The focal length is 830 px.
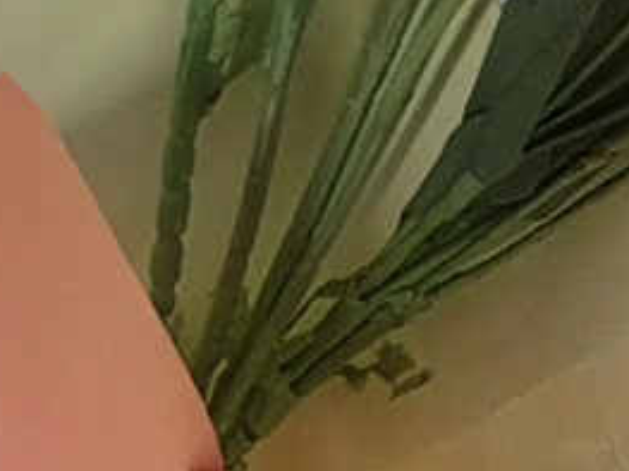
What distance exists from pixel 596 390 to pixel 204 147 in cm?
8.8

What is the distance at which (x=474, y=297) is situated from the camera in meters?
0.15

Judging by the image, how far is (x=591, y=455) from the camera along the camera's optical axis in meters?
0.14

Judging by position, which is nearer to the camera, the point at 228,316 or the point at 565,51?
the point at 565,51

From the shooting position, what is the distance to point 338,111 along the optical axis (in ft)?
0.51

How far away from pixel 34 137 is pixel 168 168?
33 millimetres

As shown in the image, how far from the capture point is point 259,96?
15.8 cm

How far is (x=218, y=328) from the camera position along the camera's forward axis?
0.16 metres

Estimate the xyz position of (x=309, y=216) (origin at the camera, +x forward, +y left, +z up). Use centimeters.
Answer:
(15.2, 0.1, 0.4)

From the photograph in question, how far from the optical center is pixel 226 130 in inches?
6.30

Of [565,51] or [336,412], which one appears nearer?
[565,51]

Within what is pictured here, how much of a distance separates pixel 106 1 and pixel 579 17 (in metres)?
0.10

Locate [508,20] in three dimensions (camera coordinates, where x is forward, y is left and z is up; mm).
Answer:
(135, -34, 36)

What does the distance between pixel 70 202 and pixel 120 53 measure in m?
0.03

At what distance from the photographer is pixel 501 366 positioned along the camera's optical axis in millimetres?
148

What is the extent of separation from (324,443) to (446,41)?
0.08m

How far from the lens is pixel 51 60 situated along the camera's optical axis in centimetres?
17.4

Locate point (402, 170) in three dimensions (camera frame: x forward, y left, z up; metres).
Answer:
(0.151, -0.016, 0.012)

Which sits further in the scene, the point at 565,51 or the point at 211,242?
the point at 211,242

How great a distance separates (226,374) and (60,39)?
0.270 ft

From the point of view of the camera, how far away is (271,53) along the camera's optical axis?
0.509 ft
